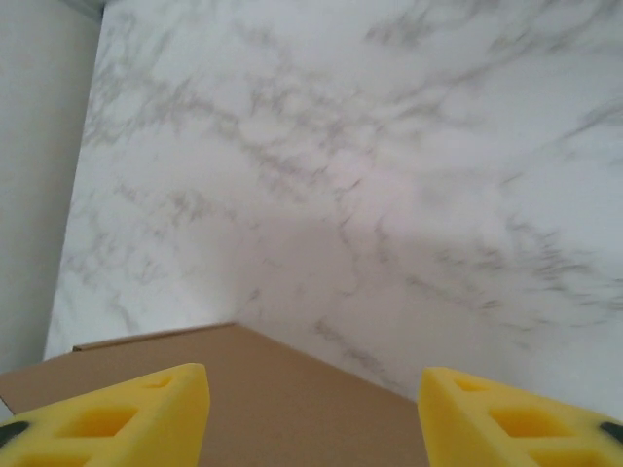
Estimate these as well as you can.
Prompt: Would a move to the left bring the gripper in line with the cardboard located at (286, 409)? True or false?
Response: True

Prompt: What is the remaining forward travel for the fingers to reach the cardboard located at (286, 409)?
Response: About 4.2 in

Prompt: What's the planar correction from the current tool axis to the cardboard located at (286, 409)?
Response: 0.7 in to the left and 5.1 in down

